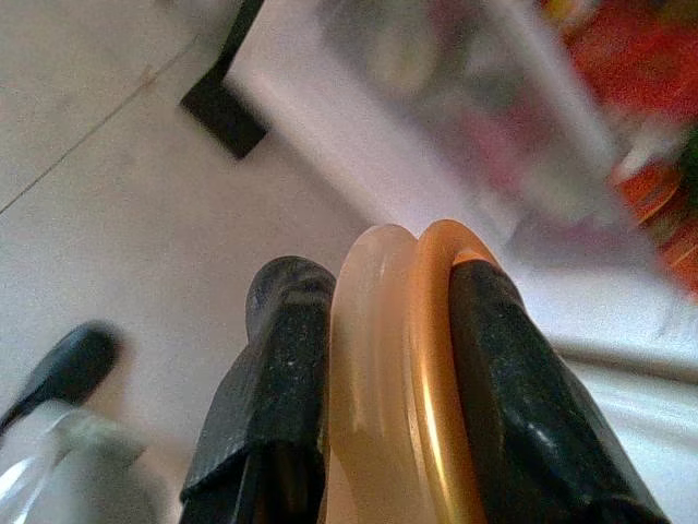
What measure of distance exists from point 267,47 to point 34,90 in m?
0.322

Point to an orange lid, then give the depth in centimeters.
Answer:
[441, 377], 6.8 centimeters

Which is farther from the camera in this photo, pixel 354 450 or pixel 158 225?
pixel 158 225

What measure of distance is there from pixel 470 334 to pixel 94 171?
68.1 cm

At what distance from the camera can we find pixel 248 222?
0.704 metres

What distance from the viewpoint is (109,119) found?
24.77 inches

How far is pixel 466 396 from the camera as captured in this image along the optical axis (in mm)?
67

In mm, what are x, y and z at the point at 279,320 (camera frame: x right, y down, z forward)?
(-12, 10, 72)

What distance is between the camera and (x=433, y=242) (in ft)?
0.295

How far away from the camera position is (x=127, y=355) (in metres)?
0.630

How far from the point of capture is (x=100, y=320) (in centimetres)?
62.0

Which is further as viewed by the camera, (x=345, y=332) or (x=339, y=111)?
(x=339, y=111)

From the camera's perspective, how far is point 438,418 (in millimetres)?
64

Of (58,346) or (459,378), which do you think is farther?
(58,346)

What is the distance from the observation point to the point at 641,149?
465 mm

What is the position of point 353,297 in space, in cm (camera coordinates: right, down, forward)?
(0.0, 0.7, 8.5)

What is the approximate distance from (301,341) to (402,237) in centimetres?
4.2

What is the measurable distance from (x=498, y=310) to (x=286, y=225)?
67.4cm
